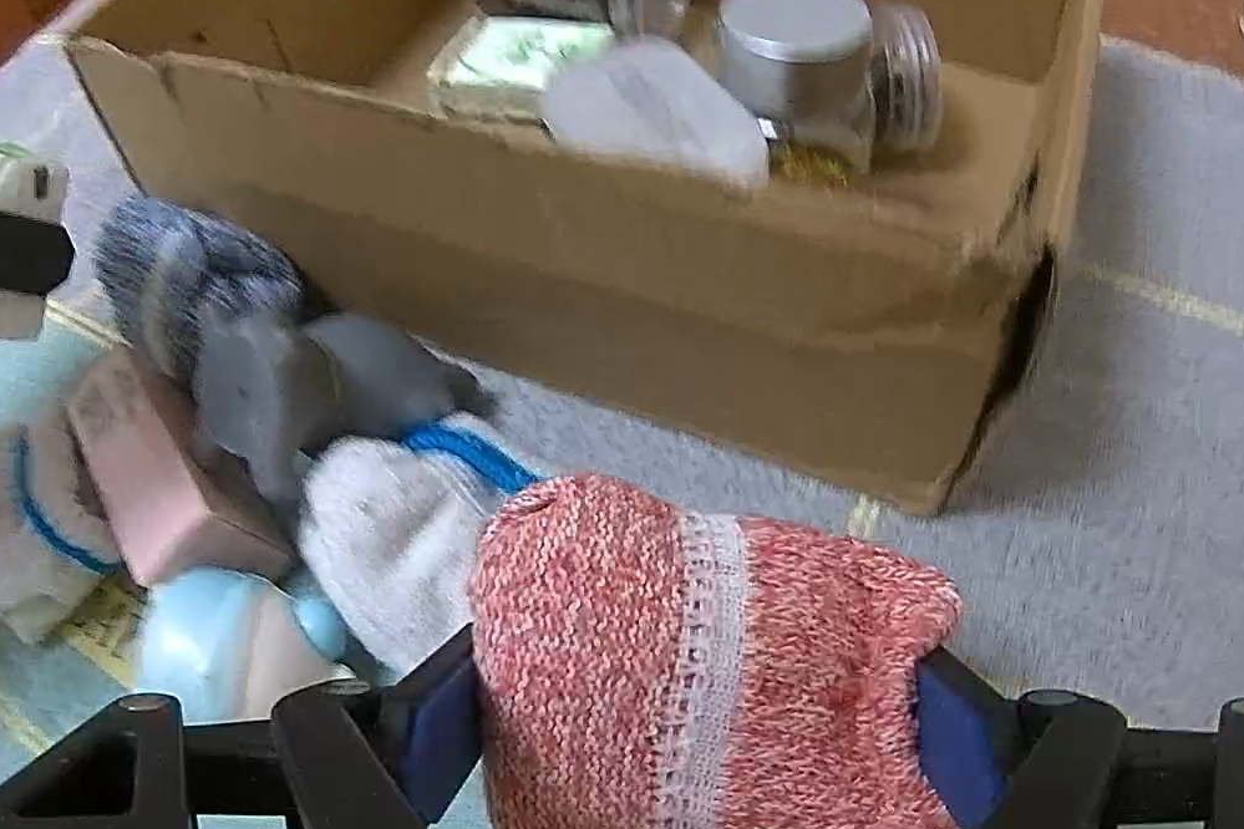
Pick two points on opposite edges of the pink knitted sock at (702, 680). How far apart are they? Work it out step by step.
True size ≈ 5.8 cm
Edge pixels: (483, 680), (913, 680)
Size in pixels = 913 - 483 = 430 px
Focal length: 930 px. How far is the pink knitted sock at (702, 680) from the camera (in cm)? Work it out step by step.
Distance from the camera = focal length · true size / size in pixels = 930 · 5.8 / 430 = 12.5 cm
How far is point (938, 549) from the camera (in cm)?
24.3
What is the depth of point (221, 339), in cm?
21.1
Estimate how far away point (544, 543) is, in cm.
12.3
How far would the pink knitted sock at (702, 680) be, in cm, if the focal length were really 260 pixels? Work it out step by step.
Distance from the camera = focal length · true size / size in pixels = 260 · 5.8 / 430 = 3.5 cm
